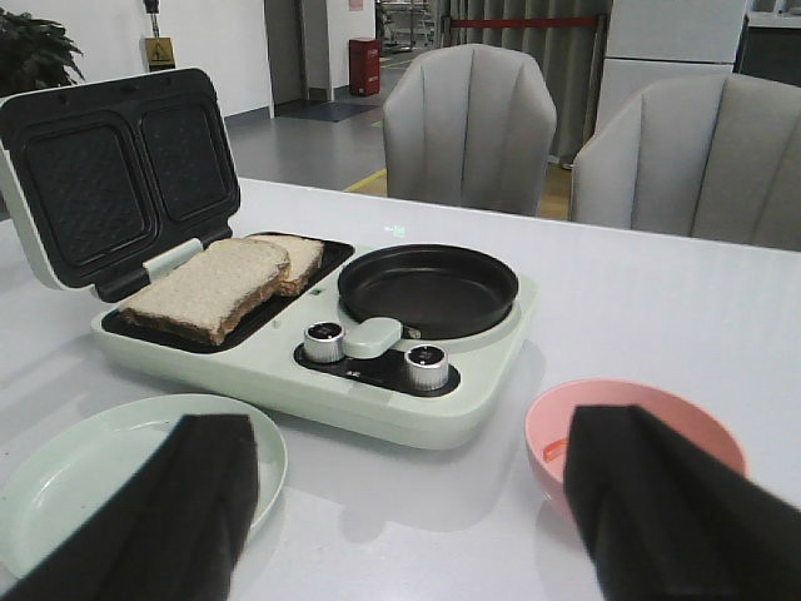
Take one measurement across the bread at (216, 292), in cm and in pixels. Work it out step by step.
Actual span ≈ 13.4 cm
Endpoints: (159, 330), (284, 249)
Span in pixels = sqrt((284 - 159)^2 + (330 - 249)^2) = 149 px
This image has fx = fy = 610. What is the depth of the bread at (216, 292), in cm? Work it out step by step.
Distance from the camera = focal length * actual span / span in pixels = 610 * 13.4 / 149 = 54.9 cm
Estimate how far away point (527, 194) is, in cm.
176.7
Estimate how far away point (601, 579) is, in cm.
8.7
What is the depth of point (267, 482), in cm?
43.0
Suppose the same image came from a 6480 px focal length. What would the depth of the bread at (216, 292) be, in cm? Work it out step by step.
Distance from the camera = focal length * actual span / span in pixels = 6480 * 13.4 / 149 = 582.8 cm
